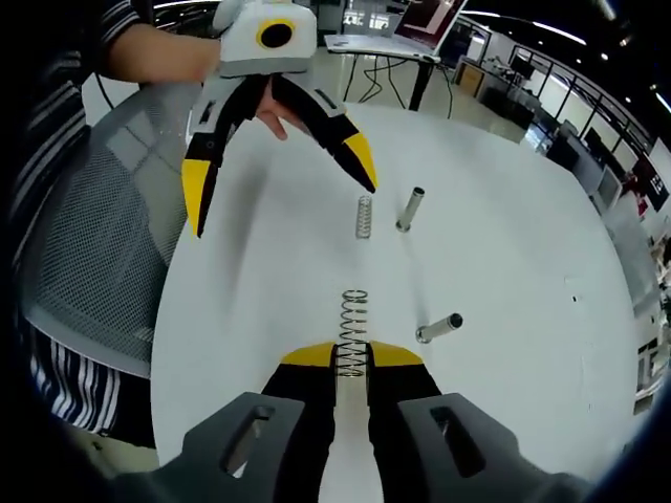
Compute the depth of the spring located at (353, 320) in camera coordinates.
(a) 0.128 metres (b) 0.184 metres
b
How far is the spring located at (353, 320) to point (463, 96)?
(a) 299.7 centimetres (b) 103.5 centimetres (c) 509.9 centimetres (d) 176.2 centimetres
c
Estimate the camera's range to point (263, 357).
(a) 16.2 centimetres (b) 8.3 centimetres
a
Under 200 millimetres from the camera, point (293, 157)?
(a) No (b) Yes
a
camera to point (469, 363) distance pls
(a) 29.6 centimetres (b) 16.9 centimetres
b
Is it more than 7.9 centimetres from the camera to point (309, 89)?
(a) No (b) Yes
b
